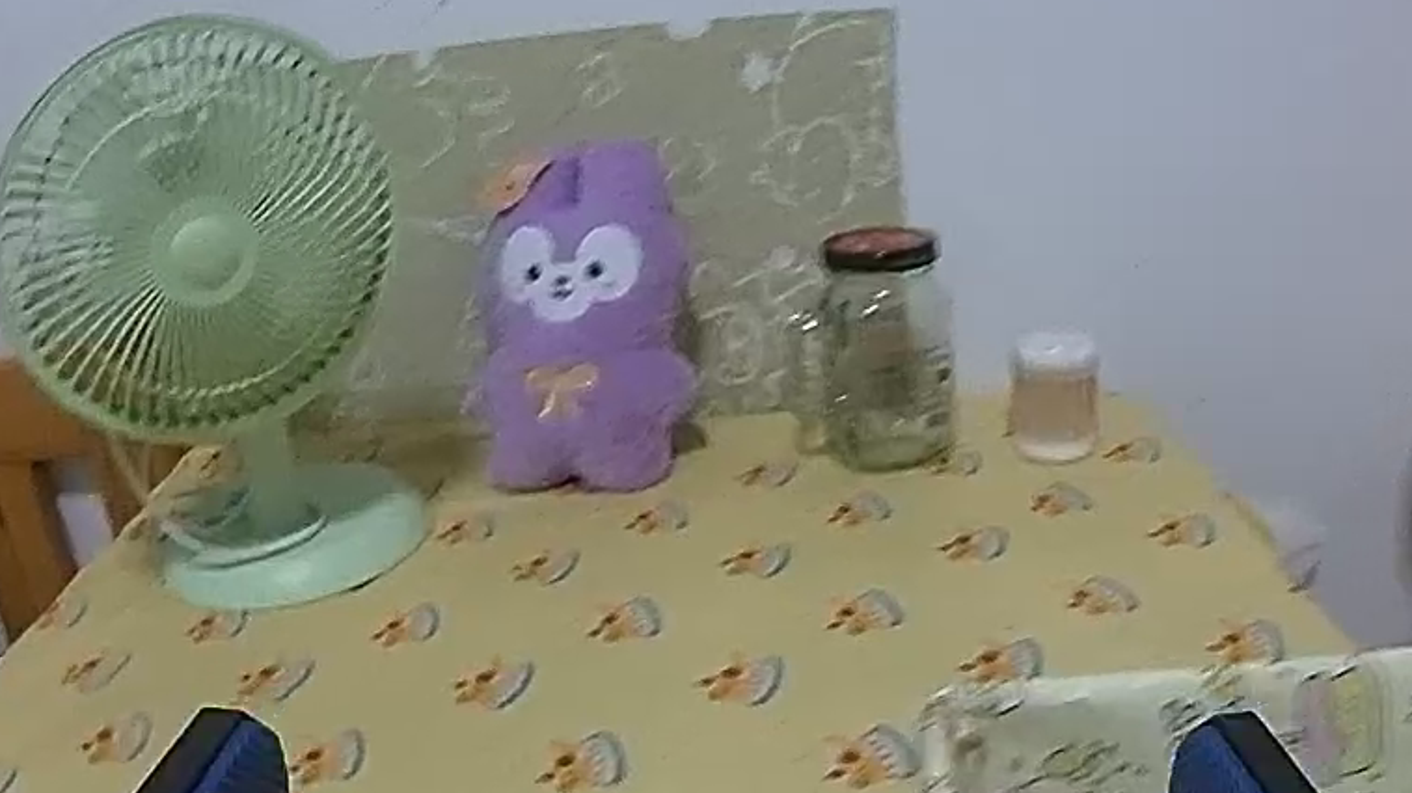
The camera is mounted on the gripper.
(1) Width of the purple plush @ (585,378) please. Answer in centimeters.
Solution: Roughly 12.5 cm.
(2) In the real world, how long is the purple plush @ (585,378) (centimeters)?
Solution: 22.5 cm, roughly.
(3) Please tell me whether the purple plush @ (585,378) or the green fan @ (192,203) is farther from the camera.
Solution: The purple plush is deeper.
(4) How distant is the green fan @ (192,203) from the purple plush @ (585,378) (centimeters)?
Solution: Around 27.7 cm, point to point.
